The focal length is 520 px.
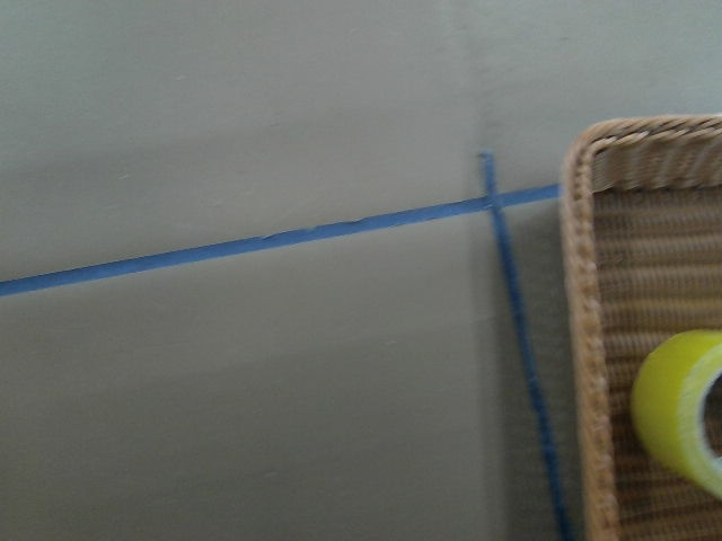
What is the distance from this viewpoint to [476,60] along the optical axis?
375mm

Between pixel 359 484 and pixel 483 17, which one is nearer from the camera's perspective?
pixel 359 484

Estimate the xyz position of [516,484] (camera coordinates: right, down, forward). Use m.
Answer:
(0.104, 0.142, 0.353)

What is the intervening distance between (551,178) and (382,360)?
0.174 m

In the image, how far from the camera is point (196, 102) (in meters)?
0.367

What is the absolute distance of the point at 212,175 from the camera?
365 millimetres

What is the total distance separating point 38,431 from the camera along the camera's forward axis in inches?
13.92

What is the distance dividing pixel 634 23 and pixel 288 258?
12.00 inches

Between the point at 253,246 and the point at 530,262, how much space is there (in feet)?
0.630

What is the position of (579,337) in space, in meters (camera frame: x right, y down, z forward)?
(0.136, 0.040, 0.328)

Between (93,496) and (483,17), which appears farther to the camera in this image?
(483,17)

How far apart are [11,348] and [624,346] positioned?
418 mm

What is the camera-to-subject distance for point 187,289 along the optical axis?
361mm

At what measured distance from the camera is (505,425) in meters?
0.354

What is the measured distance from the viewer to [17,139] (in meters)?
0.361

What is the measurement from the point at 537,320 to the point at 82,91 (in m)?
0.352

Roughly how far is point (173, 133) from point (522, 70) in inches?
9.91

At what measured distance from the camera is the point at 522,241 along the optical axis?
0.363 metres

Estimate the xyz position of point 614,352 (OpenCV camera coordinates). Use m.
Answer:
(0.173, 0.054, 0.358)

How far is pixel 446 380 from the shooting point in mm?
355
